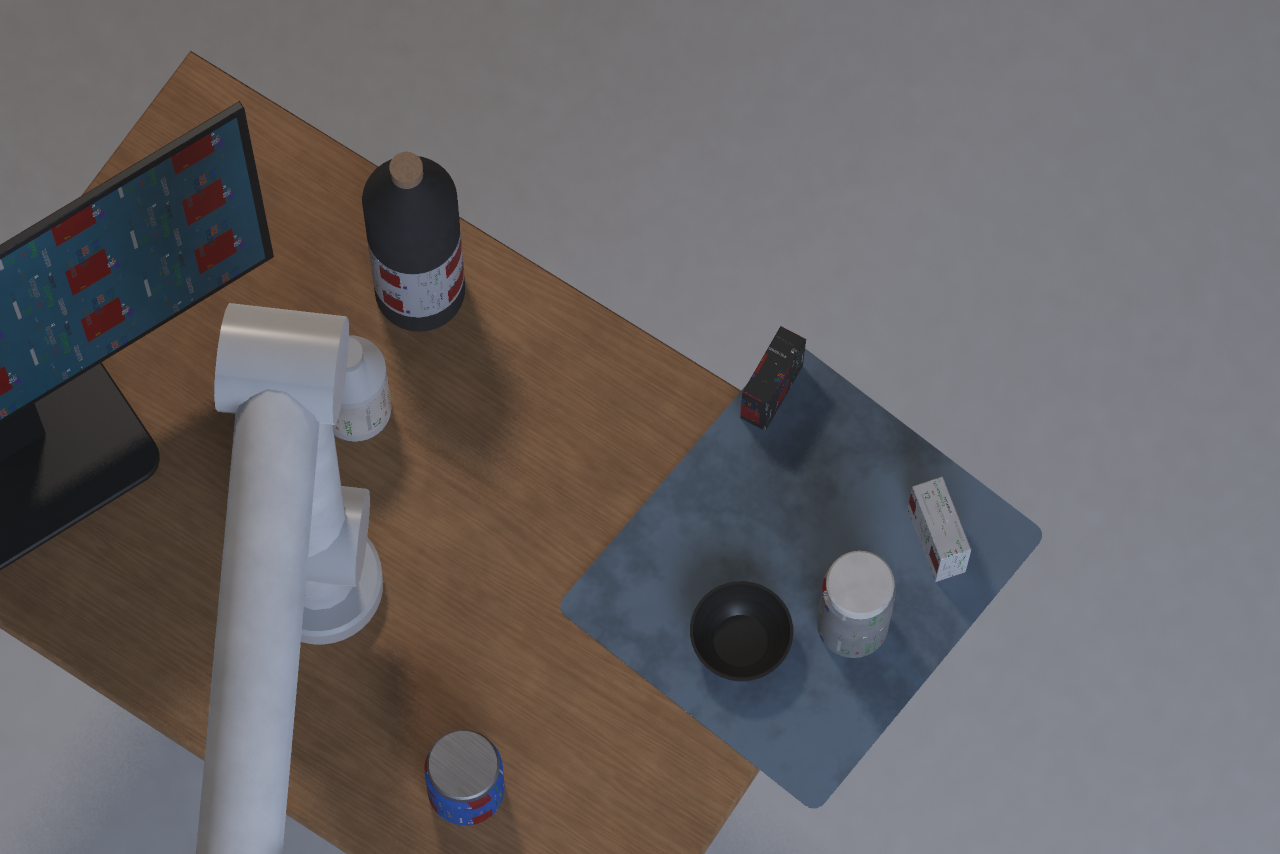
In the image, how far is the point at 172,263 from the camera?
3.978 metres

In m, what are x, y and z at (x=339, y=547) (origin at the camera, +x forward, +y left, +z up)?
(3.938, 0.271, -0.109)

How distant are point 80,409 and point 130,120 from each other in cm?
107.1

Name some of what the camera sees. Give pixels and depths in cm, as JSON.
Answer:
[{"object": "jar", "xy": [464, 777], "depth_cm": 398.3}, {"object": "bottle", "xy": [414, 242], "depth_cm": 400.4}]

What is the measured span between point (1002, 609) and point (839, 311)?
1.336ft

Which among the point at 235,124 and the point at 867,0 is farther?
the point at 867,0

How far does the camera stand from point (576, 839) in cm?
406.2

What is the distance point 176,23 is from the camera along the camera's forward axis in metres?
5.238

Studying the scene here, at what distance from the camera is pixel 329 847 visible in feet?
16.109

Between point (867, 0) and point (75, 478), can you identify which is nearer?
point (75, 478)

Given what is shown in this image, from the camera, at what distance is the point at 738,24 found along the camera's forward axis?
17.201 ft

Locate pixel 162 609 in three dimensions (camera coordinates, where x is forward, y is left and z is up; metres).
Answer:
(4.132, 0.452, -0.173)

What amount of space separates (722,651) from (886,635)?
0.155m

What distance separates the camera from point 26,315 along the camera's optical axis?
3.877 m

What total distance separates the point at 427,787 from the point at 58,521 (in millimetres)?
452

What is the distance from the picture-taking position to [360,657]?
4.118 metres

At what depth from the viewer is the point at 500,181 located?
16.977 ft

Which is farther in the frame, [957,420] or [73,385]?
[957,420]
